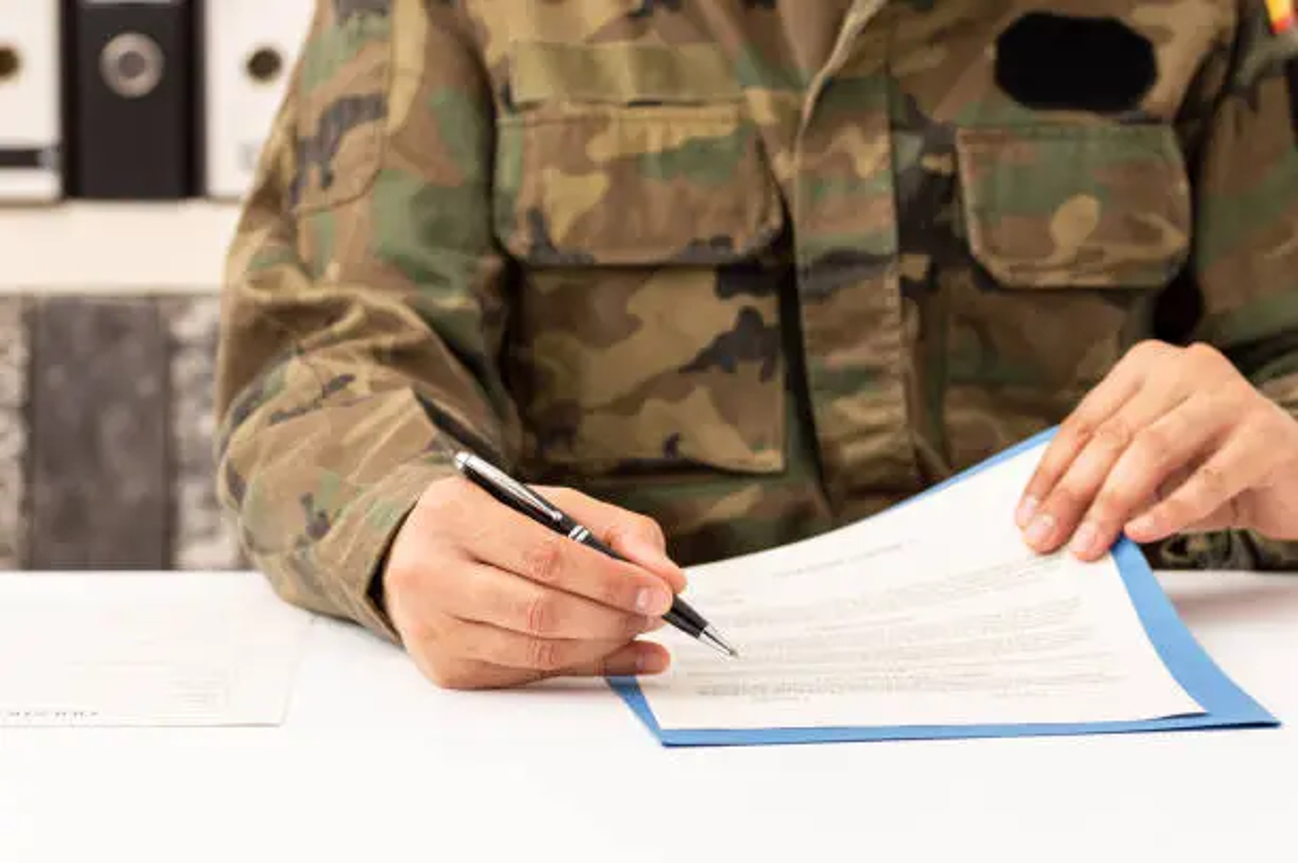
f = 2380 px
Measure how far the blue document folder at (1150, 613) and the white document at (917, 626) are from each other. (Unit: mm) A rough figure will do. 92 mm
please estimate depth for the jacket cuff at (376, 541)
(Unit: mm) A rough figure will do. 959 mm
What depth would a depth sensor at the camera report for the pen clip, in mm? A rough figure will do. 909 mm
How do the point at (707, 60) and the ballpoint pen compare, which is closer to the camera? The ballpoint pen
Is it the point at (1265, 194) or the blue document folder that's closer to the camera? The blue document folder
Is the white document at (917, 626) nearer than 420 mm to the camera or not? Nope
